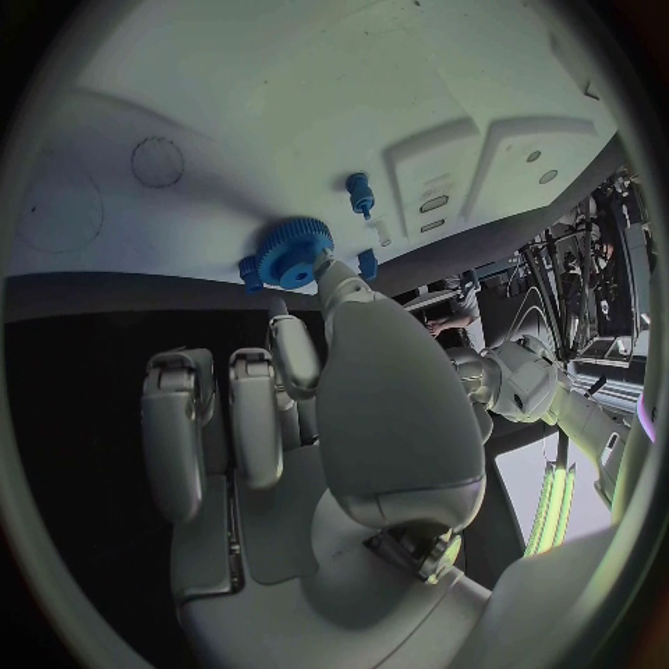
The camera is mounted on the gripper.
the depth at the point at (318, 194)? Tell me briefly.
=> Close to 10.0 cm.
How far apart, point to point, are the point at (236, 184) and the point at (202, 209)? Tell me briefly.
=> Estimated: 2.3 cm.
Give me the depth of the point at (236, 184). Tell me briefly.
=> 7.4 cm from the camera.
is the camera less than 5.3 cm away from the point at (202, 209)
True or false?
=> false
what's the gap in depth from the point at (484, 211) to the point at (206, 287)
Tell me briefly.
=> About 4.8 cm.
